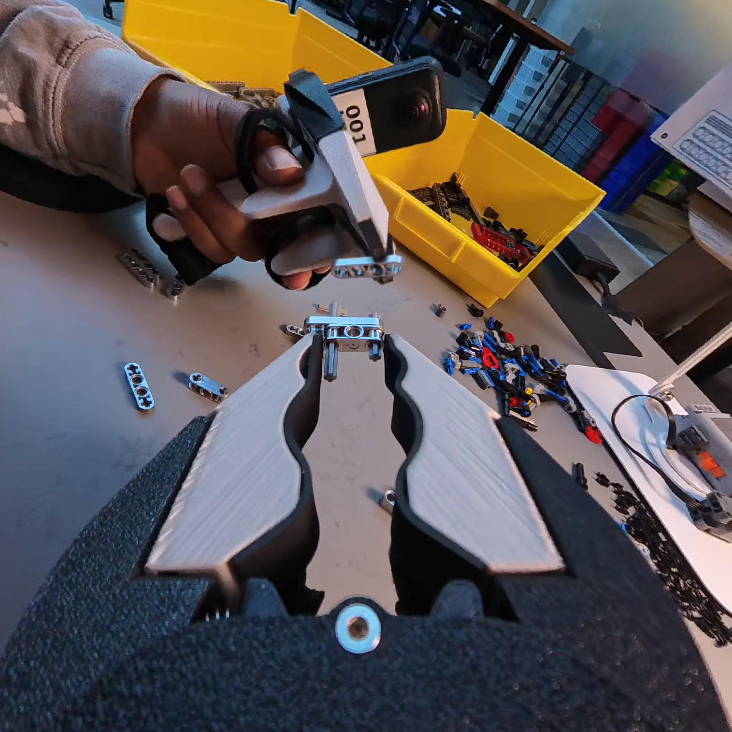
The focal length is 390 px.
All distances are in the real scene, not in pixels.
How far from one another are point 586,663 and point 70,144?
32.1 cm

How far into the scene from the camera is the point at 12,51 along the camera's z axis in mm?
210

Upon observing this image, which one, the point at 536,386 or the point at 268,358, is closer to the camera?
the point at 268,358

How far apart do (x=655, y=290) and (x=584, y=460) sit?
220.7 centimetres

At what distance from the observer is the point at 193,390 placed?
0.213m

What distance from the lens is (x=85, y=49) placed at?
221mm

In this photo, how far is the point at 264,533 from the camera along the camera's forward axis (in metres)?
0.066

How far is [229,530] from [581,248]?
26.59 inches

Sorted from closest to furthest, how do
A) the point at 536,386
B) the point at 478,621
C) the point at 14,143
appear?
the point at 478,621, the point at 14,143, the point at 536,386

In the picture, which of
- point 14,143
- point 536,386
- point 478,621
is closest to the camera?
point 478,621

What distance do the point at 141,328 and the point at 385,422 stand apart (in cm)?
16.0

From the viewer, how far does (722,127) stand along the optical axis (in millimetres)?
285

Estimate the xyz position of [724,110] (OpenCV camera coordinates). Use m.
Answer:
(0.249, -0.176, 0.285)

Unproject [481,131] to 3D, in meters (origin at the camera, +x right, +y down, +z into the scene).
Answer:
(0.166, -0.337, 0.584)

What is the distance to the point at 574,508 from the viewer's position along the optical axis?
0.240 feet

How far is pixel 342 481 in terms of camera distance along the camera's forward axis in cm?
21.3

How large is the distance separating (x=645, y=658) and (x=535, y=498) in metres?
0.027

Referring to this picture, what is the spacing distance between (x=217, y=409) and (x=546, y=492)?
0.252 ft

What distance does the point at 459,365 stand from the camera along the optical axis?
321 millimetres

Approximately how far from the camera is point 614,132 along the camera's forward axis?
4.463 metres

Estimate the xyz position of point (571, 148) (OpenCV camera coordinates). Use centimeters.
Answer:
(247.0, -260.5, 488.5)

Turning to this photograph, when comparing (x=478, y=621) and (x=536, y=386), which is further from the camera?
(x=536, y=386)
